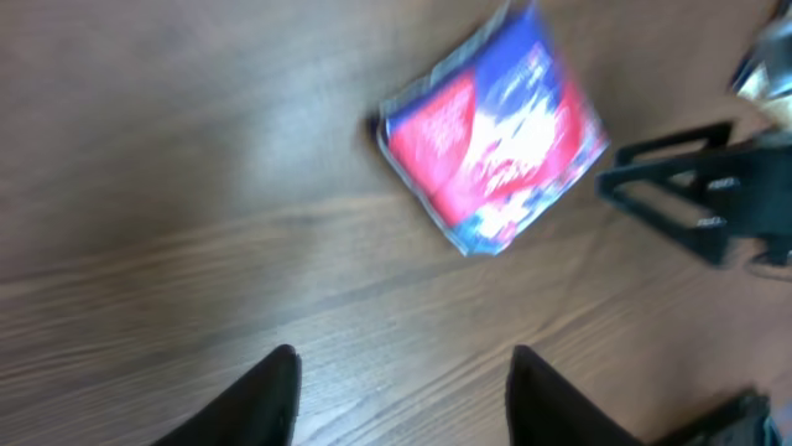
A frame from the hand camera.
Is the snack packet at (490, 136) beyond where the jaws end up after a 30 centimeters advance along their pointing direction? No
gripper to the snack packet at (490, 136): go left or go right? right
